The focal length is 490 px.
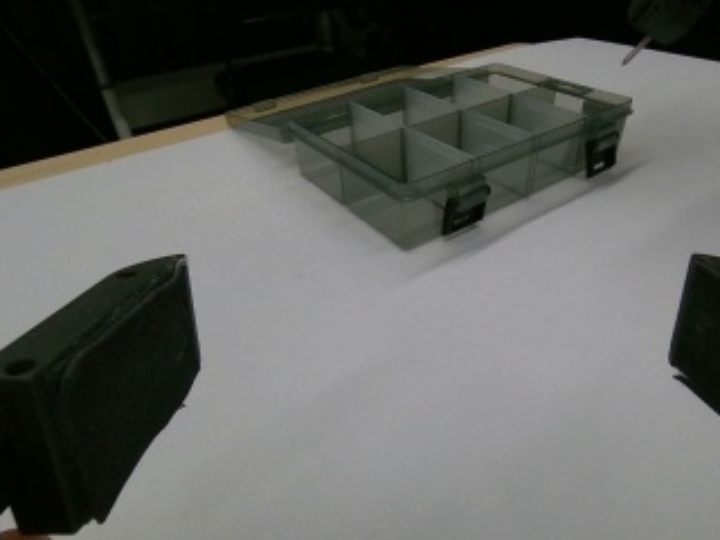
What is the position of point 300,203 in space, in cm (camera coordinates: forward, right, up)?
(31.7, -3.7, 4.3)

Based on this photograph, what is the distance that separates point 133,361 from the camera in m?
0.074

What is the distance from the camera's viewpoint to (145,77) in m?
1.496

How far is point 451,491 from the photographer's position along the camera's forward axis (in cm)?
15.3

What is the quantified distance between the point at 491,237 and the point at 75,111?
159.4 cm

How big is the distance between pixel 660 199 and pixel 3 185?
1.478 feet

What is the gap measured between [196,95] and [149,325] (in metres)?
1.569

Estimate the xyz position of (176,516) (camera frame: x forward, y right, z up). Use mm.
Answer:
(156, -57, -77)

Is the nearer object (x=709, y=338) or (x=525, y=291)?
(x=709, y=338)

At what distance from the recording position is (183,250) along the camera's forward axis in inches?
11.04

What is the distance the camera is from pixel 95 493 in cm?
6.6

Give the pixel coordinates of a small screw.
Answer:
(637, 48)

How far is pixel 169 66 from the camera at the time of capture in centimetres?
152.3

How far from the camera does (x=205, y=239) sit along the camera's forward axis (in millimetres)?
289

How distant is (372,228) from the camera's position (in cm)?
28.5

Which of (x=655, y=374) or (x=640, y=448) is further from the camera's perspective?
(x=655, y=374)

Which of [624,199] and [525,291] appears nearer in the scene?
[525,291]

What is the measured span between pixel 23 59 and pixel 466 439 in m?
1.673
